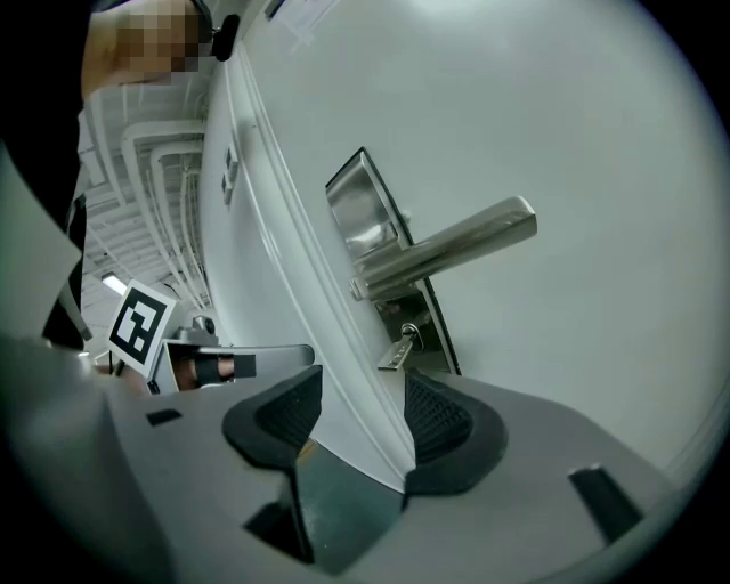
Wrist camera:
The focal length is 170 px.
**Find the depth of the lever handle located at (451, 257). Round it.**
8 centimeters.

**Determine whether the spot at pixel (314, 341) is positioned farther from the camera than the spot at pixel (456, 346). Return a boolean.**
True

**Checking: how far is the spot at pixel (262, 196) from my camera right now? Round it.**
26 centimeters.

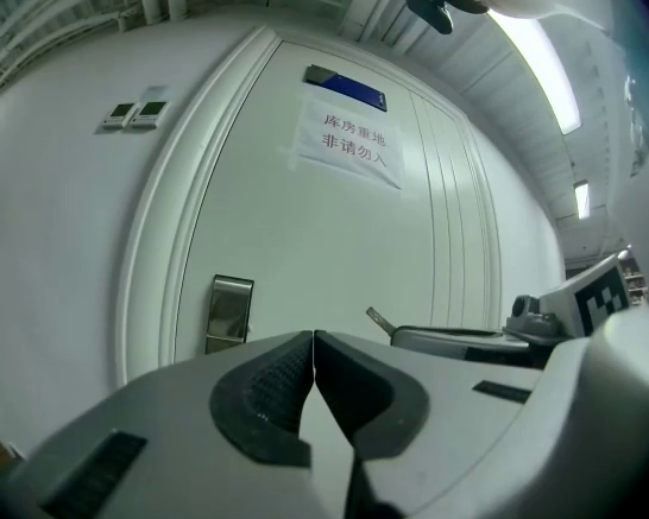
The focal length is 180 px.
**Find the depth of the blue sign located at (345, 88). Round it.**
43 centimeters.

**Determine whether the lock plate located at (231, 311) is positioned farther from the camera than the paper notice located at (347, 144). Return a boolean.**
False

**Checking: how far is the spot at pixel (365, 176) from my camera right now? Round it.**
41 centimeters.

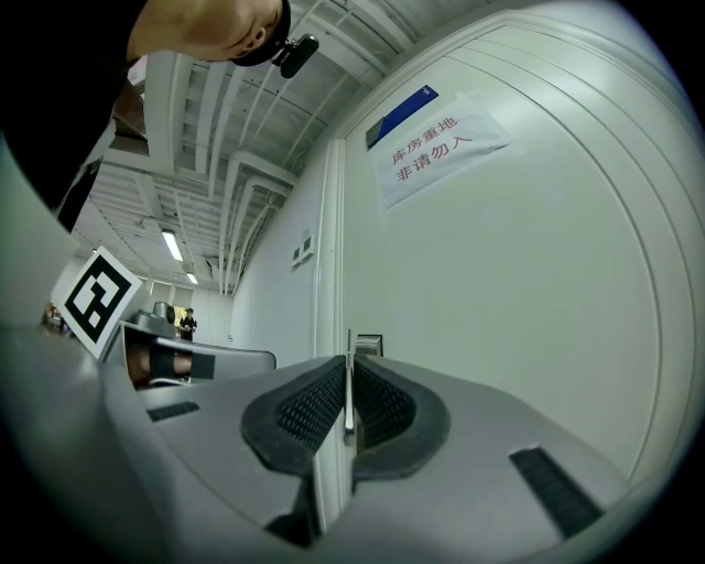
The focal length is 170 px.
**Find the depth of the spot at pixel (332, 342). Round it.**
42 centimeters.

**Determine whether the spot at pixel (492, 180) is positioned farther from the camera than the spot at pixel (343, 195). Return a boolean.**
False

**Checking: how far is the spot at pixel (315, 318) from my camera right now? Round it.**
47 centimeters.

